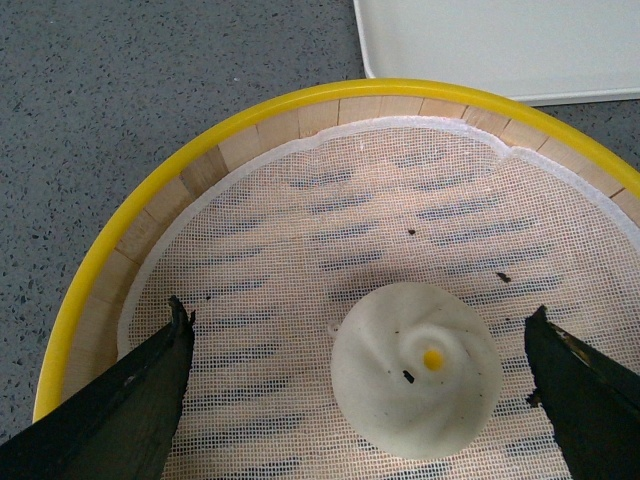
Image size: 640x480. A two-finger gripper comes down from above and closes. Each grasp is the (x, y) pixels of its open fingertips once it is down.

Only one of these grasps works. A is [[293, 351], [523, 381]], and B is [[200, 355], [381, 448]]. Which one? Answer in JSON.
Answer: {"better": "A", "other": "finger_hits_object"}

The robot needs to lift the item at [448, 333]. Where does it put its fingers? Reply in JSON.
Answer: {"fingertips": [[349, 278], [473, 475]]}

